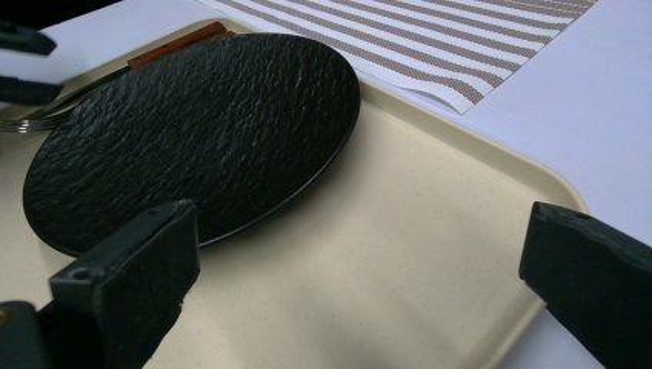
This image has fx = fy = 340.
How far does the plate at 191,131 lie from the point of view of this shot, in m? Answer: ~0.224 m
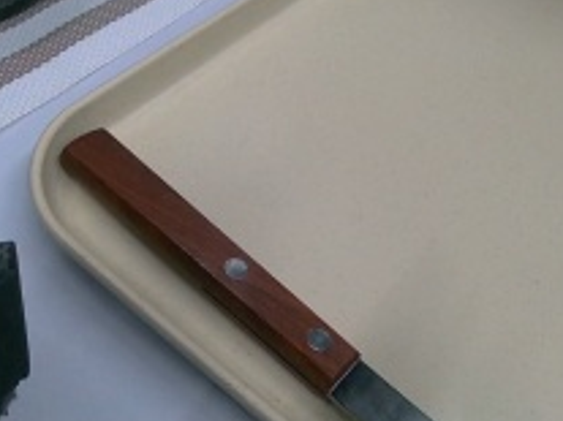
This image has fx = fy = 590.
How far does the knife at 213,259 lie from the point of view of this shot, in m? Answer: ~0.151 m
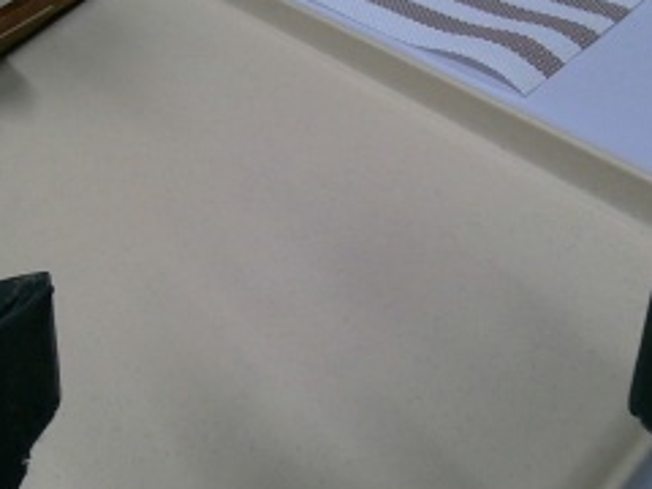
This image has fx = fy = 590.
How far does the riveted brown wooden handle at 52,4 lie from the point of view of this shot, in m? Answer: ~0.269 m
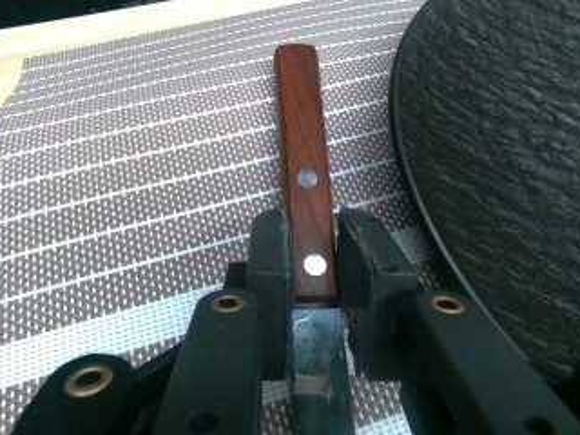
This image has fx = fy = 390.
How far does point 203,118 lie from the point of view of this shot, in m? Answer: ~0.139 m
